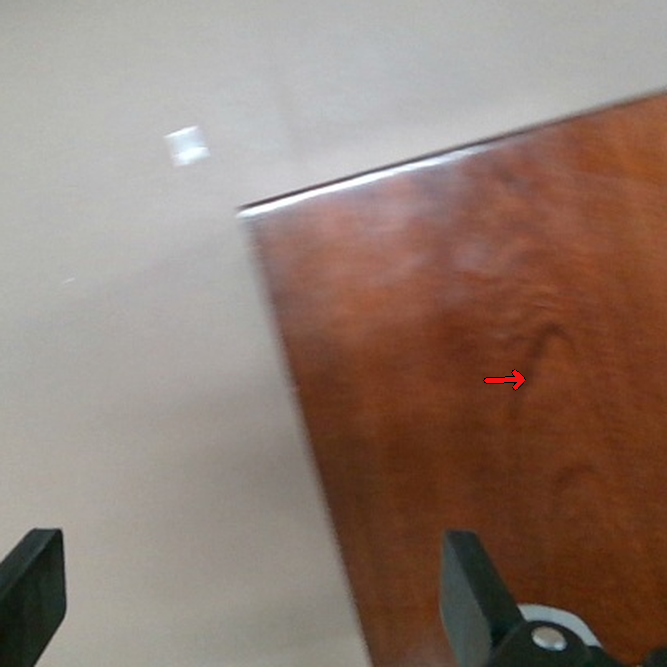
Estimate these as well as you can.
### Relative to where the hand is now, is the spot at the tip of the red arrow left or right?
right

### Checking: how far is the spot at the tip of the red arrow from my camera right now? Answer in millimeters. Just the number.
378

